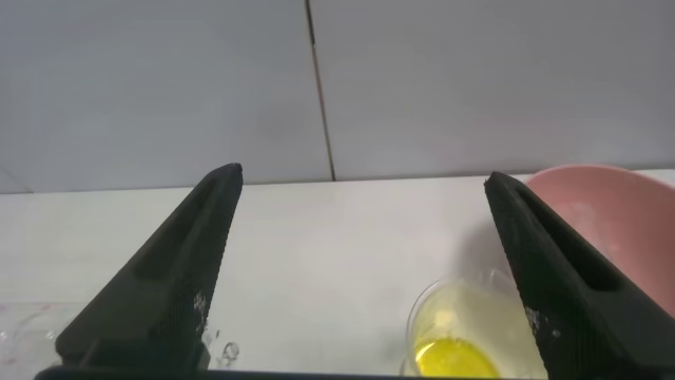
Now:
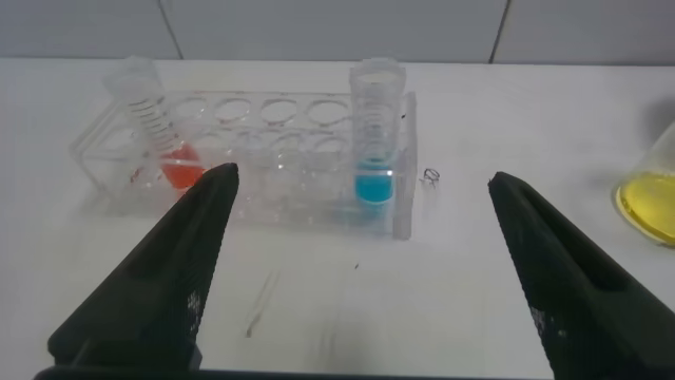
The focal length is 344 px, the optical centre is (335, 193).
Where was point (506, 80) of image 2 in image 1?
[340, 200]
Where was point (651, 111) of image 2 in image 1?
[468, 235]
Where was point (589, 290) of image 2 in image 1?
on the gripper
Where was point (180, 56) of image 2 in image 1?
[28, 190]
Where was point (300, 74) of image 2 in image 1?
[142, 205]
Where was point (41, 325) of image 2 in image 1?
out of view
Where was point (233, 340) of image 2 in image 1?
out of view
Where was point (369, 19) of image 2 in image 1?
[196, 151]
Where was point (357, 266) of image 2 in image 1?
out of view
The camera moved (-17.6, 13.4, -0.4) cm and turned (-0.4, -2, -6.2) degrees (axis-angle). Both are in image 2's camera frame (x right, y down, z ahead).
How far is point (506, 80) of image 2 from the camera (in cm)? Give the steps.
In image 1: (340, 200)
Lens distortion: small
With the camera's turn undone = (340, 200) rotated by (0.4, 2, 6.2) degrees = (351, 199)
Disparity in x = 351 - 506 = -155 px
Pixels from centre = 351 - 335 = 16 px
Depth = (focal length * move right - pixels from centre * move ahead) / disparity = (344 * (-17.6) - 16 * (-0.4)) / (-155) = (-6054.4 - (-6.4)) / (-155) = -6048 / (-155) = 39.0 cm
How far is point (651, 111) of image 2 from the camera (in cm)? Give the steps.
In image 1: (468, 235)
Lens distortion: small
With the camera's turn undone = (468, 235) rotated by (0.4, 2, 6.2) degrees = (477, 248)
Disparity in x = 477 - 651 = -174 px
Pixels from centre = 477 - 335 = 142 px
Depth = (focal length * move right - pixels from centre * move ahead) / disparity = (344 * (-17.6) - 142 * (-0.4)) / (-174) = (-6054.4 - (-56.8)) / (-174) = -5997.6 / (-174) = 34.5 cm
